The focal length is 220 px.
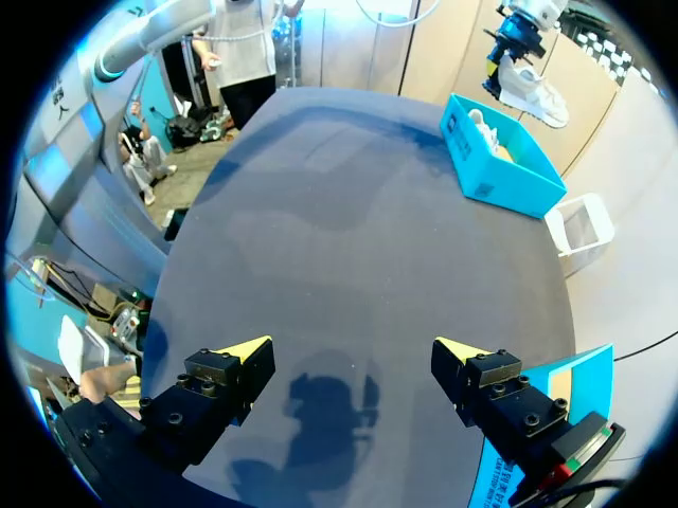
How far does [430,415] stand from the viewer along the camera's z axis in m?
0.273

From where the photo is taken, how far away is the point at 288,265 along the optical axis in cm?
36.8

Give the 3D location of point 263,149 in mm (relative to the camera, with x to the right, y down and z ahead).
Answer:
(-241, -293, 506)

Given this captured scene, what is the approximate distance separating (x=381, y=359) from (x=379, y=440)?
135 mm

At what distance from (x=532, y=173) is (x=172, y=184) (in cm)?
235.9

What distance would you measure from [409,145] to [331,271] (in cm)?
43.6

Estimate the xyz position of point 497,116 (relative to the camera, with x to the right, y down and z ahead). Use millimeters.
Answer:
(505, -506, 545)

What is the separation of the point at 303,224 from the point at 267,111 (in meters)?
0.540

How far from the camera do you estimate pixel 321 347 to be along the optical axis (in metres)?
0.313

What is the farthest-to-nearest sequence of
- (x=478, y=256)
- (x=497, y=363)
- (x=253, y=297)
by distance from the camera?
(x=478, y=256)
(x=253, y=297)
(x=497, y=363)

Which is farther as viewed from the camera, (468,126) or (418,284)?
(468,126)

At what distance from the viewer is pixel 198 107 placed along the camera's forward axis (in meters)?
1.570

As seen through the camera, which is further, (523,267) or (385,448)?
(523,267)

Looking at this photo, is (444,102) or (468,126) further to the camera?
(444,102)

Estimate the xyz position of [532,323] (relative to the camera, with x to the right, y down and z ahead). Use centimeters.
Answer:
(38.1, 13.5, 35.1)

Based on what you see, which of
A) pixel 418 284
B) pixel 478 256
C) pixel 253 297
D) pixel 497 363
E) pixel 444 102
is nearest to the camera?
pixel 497 363

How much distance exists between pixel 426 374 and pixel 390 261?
20.0 cm

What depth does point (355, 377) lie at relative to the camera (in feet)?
0.974

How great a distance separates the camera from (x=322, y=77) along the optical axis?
1623 mm

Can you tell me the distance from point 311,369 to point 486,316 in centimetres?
31.8

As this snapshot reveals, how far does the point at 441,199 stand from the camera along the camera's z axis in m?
0.470

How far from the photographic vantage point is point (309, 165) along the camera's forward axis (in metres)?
0.482

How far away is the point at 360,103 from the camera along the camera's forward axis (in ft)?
2.199
